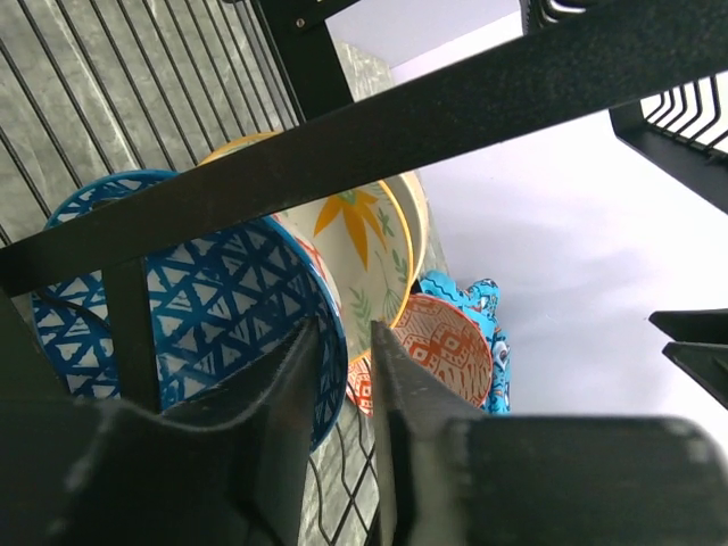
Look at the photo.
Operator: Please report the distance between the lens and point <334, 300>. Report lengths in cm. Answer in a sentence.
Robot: Point <334, 300> is at a depth of 13.9 cm.
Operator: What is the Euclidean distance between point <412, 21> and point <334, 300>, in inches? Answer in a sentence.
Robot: The straight-line distance between point <412, 21> and point <334, 300> is 21.1 in.
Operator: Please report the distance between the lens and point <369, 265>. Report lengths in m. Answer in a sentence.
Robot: From where the picture was taken, point <369, 265> is about 0.248 m away.
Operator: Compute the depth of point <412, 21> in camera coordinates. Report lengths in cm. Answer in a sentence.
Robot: Looking through the camera, point <412, 21> is about 55.7 cm away.
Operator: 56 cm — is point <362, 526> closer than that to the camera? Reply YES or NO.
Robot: YES
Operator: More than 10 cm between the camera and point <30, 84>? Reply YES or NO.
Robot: YES
